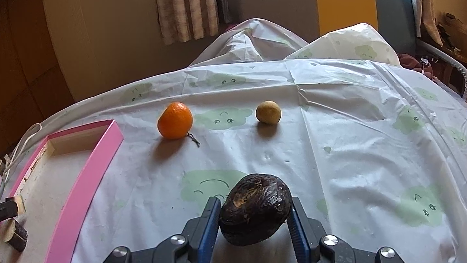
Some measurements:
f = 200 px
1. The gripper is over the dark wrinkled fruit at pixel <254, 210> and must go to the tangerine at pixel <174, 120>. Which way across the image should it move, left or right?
left
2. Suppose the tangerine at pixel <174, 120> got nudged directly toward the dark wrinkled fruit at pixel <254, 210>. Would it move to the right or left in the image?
right
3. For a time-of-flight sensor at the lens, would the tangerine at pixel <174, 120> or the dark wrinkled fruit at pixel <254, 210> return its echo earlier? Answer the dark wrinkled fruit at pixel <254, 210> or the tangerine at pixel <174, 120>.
the dark wrinkled fruit
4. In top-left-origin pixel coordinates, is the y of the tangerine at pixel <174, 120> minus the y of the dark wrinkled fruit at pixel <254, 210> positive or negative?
negative
